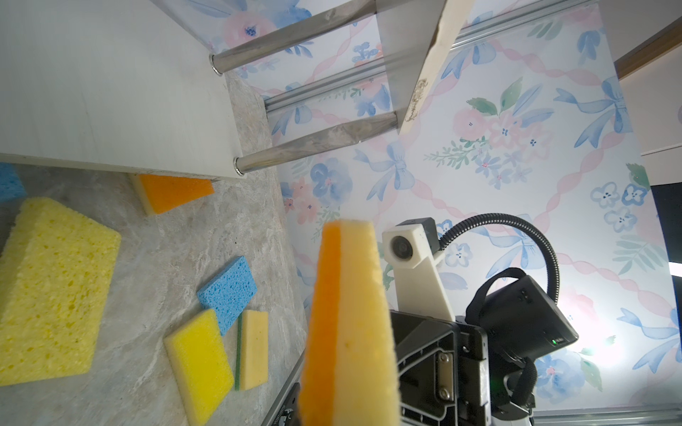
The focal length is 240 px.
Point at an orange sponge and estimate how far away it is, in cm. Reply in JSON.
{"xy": [173, 192], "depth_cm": 32.5}
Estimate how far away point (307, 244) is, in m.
0.792
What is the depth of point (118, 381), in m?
0.239
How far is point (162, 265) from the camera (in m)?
0.309
